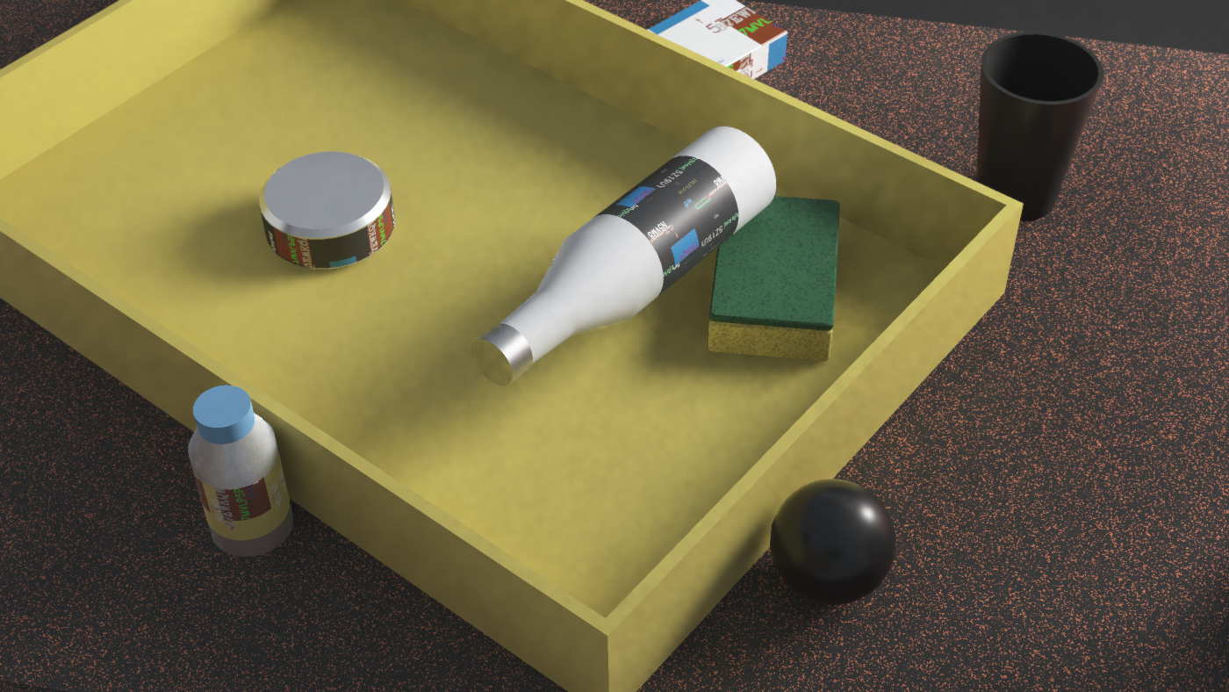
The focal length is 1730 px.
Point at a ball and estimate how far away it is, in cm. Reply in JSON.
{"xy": [832, 541], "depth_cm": 88.7}
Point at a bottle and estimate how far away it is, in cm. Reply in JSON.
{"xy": [239, 473], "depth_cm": 90.9}
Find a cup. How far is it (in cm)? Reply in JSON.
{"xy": [1031, 129], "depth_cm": 107.9}
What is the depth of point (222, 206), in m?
1.159
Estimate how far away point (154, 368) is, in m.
1.005
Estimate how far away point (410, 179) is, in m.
1.177
